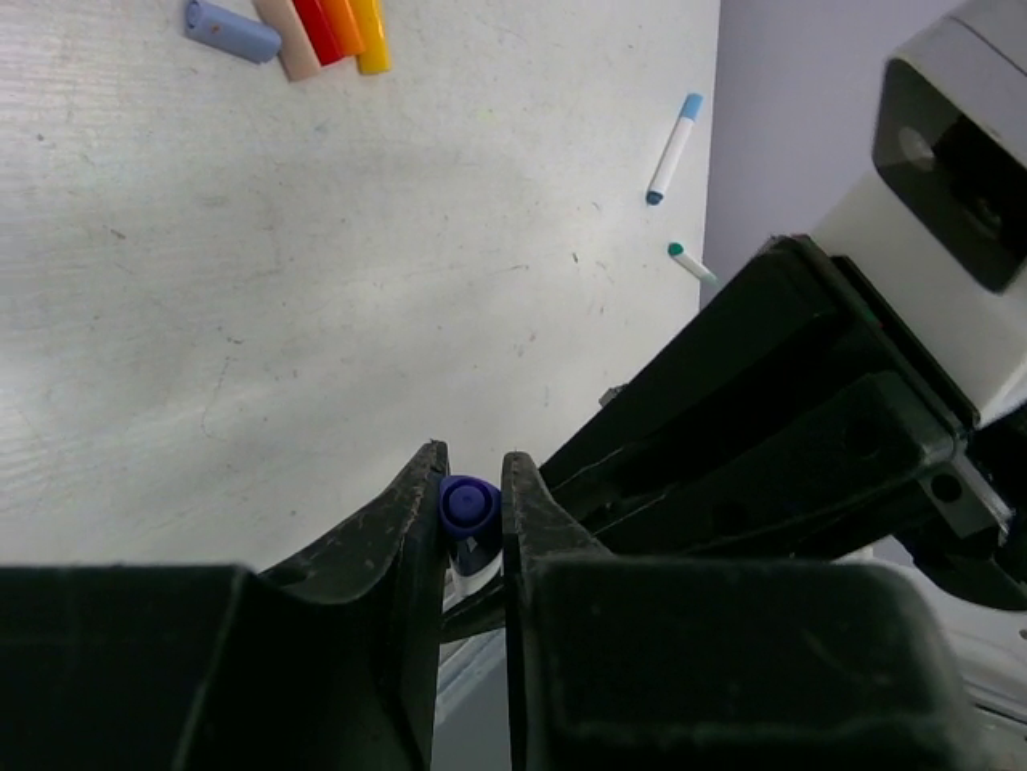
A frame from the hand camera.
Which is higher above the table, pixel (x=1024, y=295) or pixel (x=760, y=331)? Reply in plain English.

The one that's higher is pixel (x=1024, y=295).

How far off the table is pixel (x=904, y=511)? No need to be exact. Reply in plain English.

Relative to the table, the height of pixel (x=904, y=511) is 23 cm.

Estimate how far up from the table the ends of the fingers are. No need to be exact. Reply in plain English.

To bring its tips level with the table, the hand must descend 15 cm.

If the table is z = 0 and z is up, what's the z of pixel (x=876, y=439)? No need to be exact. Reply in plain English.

Relative to the table, the height of pixel (x=876, y=439) is 22 cm.

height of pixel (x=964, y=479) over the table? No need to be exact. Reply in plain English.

Measured up from the table, pixel (x=964, y=479) is at 24 cm.

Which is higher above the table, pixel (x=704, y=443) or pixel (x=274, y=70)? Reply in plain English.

Of pixel (x=704, y=443) and pixel (x=274, y=70), pixel (x=704, y=443) is higher.

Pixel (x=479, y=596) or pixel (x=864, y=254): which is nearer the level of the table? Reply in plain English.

The one that's lower is pixel (x=479, y=596).

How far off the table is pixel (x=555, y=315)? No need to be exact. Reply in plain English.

Measured up from the table, pixel (x=555, y=315) is at 0 cm.

